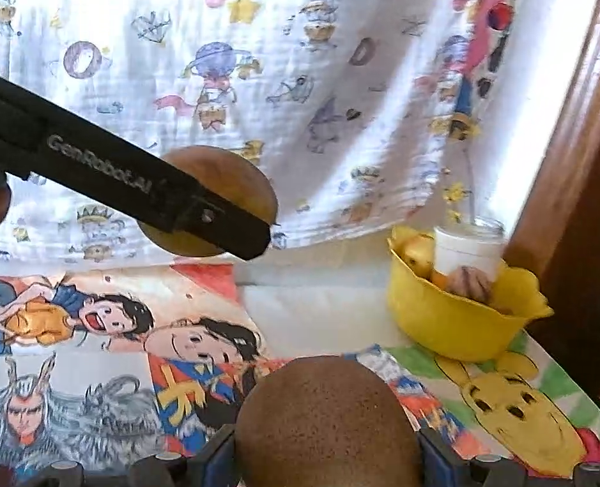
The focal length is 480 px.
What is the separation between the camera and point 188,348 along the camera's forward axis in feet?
1.45

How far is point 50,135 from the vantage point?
12.6cm

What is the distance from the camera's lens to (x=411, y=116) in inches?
21.01

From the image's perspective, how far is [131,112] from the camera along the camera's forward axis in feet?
1.33

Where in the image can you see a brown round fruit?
[327, 454]

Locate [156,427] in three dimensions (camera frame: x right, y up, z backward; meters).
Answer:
(-0.110, -0.135, -0.329)

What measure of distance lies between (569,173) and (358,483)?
1.928ft

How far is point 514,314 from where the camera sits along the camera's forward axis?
1.786ft

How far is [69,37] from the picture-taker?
13.92 inches

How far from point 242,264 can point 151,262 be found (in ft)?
0.39

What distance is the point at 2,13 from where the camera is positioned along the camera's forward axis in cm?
32.1

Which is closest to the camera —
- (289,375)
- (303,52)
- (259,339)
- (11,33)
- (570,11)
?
(289,375)

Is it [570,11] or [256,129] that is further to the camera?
[570,11]

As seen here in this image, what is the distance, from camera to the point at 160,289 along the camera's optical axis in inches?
20.21

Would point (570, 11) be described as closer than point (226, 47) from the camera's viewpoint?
No

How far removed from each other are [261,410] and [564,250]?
2.003ft

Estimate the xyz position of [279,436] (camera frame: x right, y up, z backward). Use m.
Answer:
(-0.006, -0.048, -0.113)

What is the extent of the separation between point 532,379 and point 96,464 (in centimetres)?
49.9
